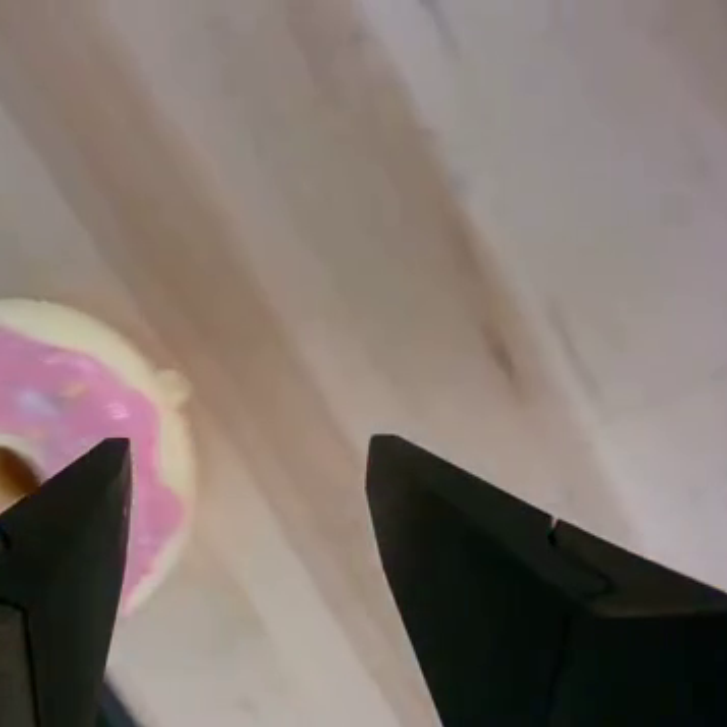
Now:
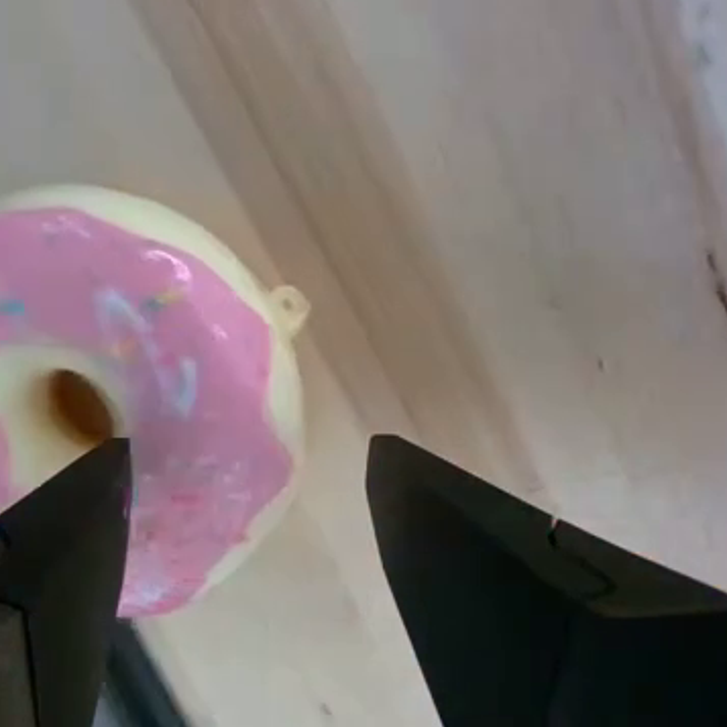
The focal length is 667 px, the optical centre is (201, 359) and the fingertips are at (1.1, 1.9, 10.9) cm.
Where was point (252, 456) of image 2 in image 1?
[149, 509]
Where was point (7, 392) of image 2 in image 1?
out of view
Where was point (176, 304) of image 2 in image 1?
[80, 394]
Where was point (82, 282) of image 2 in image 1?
[6, 381]
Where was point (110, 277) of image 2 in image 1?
[28, 377]
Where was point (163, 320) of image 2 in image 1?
[71, 407]
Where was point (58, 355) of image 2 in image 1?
out of view
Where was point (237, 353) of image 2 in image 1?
[131, 428]
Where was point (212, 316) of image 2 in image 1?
[110, 401]
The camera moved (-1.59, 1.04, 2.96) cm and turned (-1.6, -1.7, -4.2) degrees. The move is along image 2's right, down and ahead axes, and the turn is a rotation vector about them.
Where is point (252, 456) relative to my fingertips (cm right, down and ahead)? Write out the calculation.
In image 1: (149, 509)
Lens distortion: small
Corrected for the turn = (149, 509) rotated by (1.6, 1.7, 4.2) degrees = (159, 486)
Parallax in x = 159 - 252 = -93 px
Pixels from centre = 159 - 201 = -42 px
Depth = (focal length * move right - pixels from centre * move ahead) / parallax = (667 * (-1.59) - (-42) * 2.96) / (-93) = (-1060.53 - (-124.32)) / (-93) = -936.21 / (-93) = 10.1 cm
Right of the camera = (x - centre x) * depth / focal length = (252 - 201) * 10.1 / 667 = 0.8 cm
Down from the camera = (y - centre y) * depth / focal length = (456 - 359) * 10.1 / 667 = 1.5 cm
Offset = (right, down, depth) - fingertips = (0.8, 1.5, 10.1) - (1.1, 1.9, 10.9) = (-0.3, -0.4, -0.8) cm
Between the fingers? yes
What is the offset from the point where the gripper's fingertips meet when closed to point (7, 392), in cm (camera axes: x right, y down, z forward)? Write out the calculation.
In image 1: out of view, so can't triangulate
Estimated depth ~ 11.2 cm
Right of the camera = (x - centre x) * depth / focal length = (7 - 201) * 11.2 / 667 = -3.3 cm
Down from the camera = (y - centre y) * depth / focal length = (392 - 359) * 11.2 / 667 = 0.6 cm
Offset = (right, down, depth) - fingertips = (-3.3, 0.6, 11.2) - (1.1, 1.9, 10.9) = (-4.4, -1.3, 0.3) cm
Between the fingers? maybe
